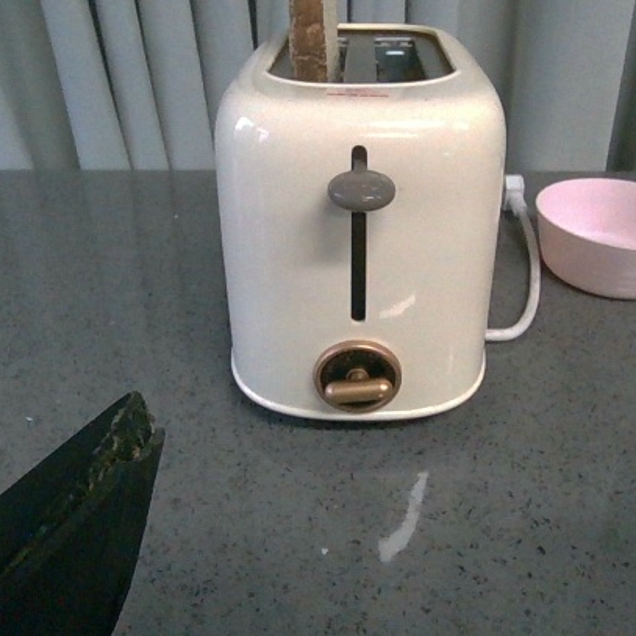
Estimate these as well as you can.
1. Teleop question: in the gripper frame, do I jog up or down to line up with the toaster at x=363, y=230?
down
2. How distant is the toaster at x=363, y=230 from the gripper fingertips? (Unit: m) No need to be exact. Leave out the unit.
0.14
